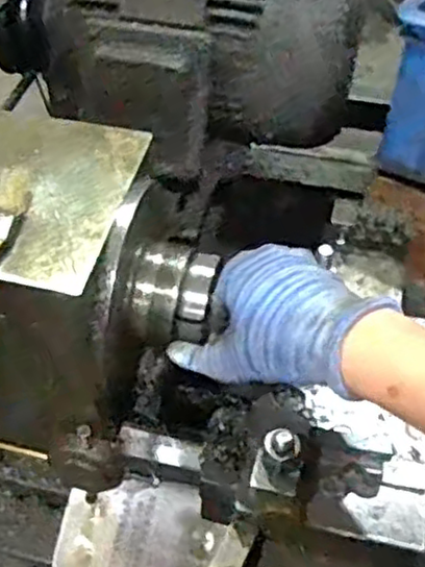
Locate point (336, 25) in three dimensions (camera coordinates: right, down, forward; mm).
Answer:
(112, -233, 706)

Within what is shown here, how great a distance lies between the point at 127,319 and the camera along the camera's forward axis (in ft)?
1.591

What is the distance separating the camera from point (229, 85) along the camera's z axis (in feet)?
2.402

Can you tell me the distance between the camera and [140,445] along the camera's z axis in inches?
21.40

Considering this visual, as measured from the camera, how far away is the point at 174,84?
67.2 cm

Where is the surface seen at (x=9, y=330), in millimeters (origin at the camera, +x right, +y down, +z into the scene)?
(-130, 30, 460)

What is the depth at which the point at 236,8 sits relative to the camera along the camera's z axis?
0.703 m

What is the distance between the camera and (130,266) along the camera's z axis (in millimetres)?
495

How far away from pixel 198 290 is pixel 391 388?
16.9 centimetres

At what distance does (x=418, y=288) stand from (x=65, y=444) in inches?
12.59

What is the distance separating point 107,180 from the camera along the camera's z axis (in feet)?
1.599

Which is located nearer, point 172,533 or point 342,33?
point 172,533

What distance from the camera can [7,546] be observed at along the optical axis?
642 millimetres

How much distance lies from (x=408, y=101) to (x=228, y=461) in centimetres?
33.6

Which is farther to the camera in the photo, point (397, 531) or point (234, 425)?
point (234, 425)

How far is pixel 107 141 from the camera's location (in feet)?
1.685

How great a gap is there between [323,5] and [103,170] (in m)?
0.319

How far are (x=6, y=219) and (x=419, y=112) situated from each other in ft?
1.204

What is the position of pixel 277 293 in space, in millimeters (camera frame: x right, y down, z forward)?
(36, 6, 418)

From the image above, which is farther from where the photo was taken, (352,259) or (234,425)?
(352,259)

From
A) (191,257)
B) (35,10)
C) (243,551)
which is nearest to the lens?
(243,551)

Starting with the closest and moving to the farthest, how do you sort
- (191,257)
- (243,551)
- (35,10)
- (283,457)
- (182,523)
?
(283,457) → (243,551) → (191,257) → (182,523) → (35,10)

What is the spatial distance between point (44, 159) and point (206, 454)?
240mm
